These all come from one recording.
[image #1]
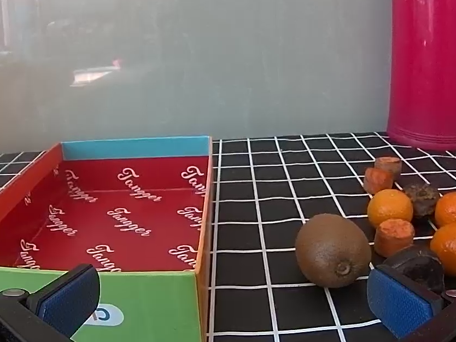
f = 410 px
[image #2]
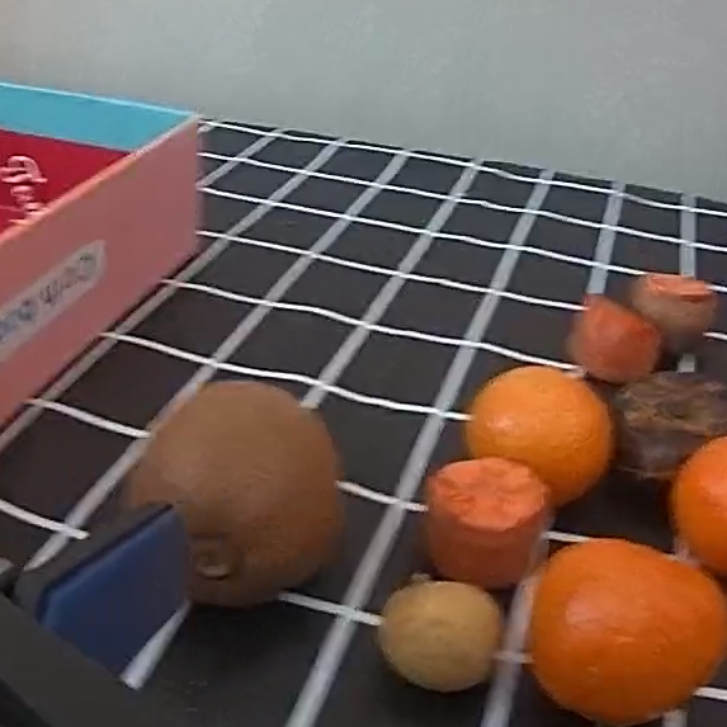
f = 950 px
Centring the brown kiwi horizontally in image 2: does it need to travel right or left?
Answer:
Right
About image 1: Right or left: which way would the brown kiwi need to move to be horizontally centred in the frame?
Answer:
Left
